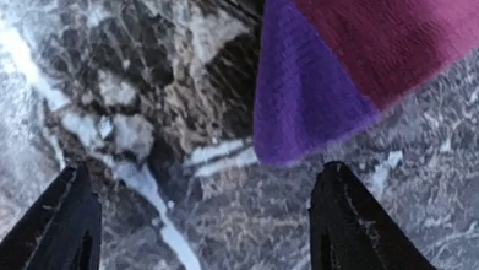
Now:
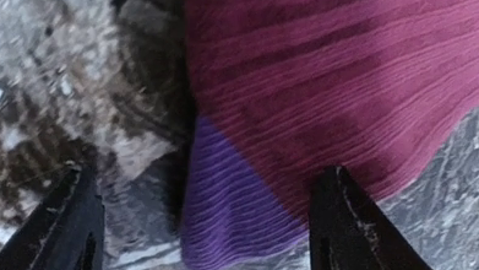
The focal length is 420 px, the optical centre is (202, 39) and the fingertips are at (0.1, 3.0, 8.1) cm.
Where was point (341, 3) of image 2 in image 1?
out of view
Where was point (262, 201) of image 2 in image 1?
[331, 71]
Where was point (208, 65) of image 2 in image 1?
out of view
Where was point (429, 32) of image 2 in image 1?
out of view
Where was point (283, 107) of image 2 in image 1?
out of view
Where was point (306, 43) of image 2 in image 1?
out of view
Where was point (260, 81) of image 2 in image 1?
out of view
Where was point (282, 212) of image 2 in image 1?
[351, 85]
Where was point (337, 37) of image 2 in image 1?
out of view
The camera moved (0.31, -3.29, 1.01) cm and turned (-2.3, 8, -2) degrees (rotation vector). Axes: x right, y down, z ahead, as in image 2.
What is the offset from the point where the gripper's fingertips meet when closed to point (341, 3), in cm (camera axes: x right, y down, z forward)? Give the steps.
In image 1: out of view, so can't triangulate
Depth by eye ≈ 8.1 cm
Right of the camera = (x - centre x) · depth / focal length = (341 - 202) · 8.1 / 420 = 2.7 cm
Down from the camera = (y - centre y) · depth / focal length = (3 - 39) · 8.1 / 420 = -0.7 cm
Offset = (right, down, depth) - fingertips = (2.7, -0.7, 8.1) - (0.1, 3.0, 8.1) = (2.6, -3.7, 0.0) cm
Would the fingertips close on that exact spot? no
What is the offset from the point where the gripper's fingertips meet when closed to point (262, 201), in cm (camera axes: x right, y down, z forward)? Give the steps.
In image 1: (331, 71)
Lens distortion: noticeable, but triangulation still works here
Without the rotation = (331, 71) rotated by (2.3, -8, 2) degrees = (268, 57)
Shift in y = 57 - 201 = -144 px
Pixels from centre = 57 - 39 = 18 px
Depth = (focal length · move down - pixels from centre · move ahead) / shift = (420 · (-3.29) - 18 · 1.01) / (-144) = (-1381.8 - 18.18) / (-144) = -1399.98 / (-144) = 9.7 cm
Right of the camera ≈ 1.5 cm
Down from the camera ≈ 4.0 cm
Offset = (right, down, depth) - fingertips = (1.5, 4.0, 9.7) - (0.1, 3.0, 8.1) = (1.4, 1.0, 1.6) cm
Would the fingertips close on that exact spot? maybe
